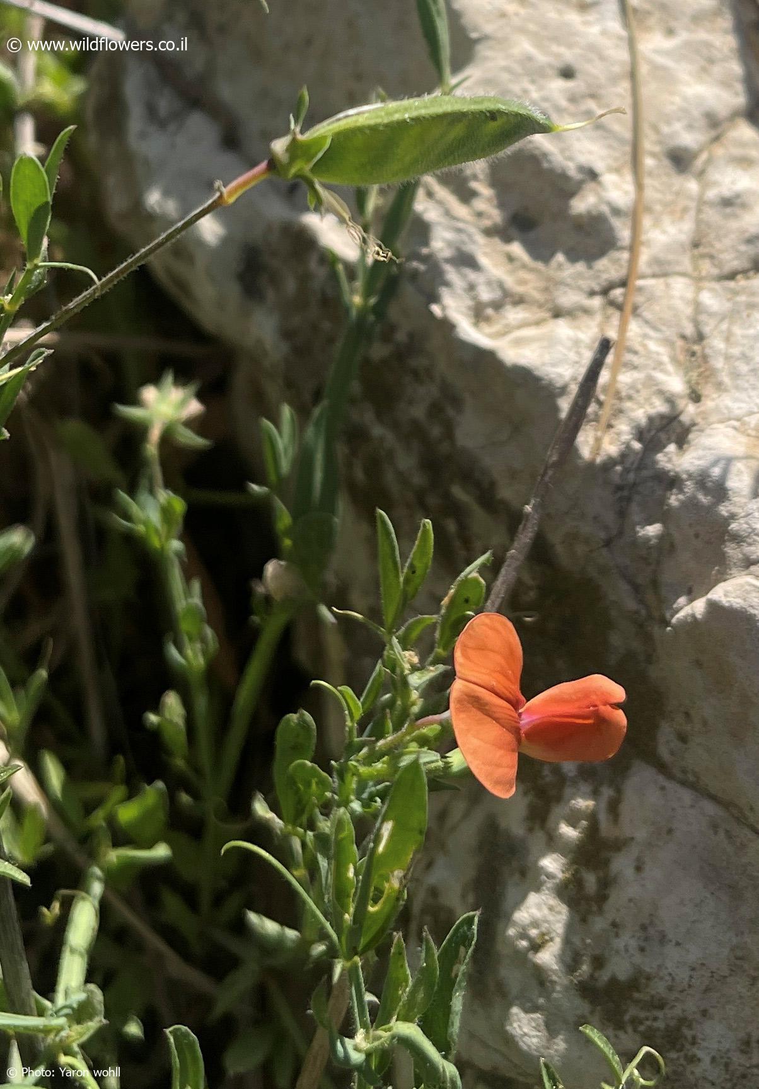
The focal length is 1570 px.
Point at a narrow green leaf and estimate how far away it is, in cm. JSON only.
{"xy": [451, 986], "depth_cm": 15.2}
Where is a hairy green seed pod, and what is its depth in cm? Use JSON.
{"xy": [407, 138], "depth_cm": 14.6}
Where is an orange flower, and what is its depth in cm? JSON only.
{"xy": [521, 720], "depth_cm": 15.9}
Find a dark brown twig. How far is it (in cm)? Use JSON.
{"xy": [546, 478], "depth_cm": 17.3}
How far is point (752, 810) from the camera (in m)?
0.164
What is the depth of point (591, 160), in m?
0.200
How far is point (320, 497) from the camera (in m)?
0.193
